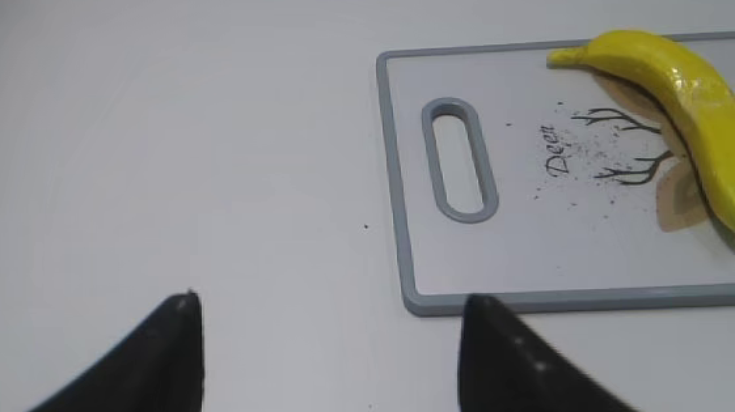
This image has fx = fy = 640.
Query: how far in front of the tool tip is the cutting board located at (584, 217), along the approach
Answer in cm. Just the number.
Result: 27.1
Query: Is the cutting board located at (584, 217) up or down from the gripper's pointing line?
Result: down
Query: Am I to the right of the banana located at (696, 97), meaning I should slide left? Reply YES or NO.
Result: NO
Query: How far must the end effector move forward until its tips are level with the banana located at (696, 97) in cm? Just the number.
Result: 31.9
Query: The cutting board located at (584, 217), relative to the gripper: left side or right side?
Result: right
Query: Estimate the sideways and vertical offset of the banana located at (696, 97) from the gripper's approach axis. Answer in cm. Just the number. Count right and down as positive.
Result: (24.4, 3.1)
